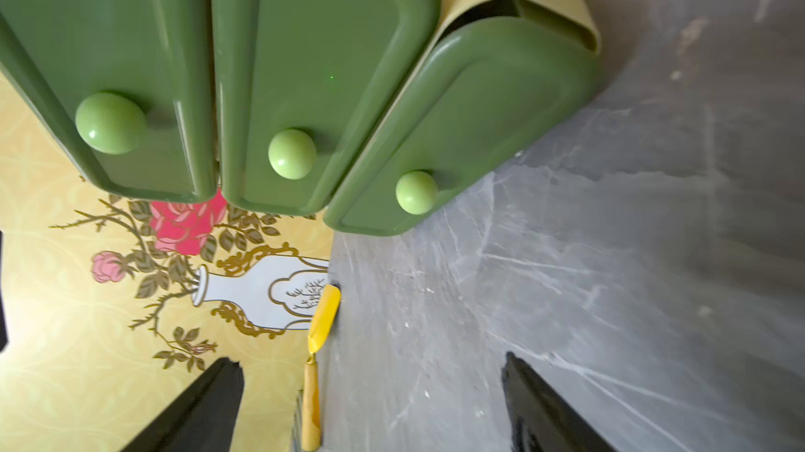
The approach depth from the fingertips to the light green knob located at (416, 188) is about 9.1cm.
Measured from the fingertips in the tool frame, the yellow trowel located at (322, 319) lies 5.6cm to the left, 24.6cm down and 25.0cm forward.
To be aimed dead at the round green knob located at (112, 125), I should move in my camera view up.
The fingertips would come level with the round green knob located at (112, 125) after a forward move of 6.6cm.
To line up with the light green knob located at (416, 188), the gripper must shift right.
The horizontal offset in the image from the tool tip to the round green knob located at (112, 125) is 10.5cm to the left.
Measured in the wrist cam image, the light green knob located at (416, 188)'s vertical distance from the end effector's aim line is 1.4cm up.
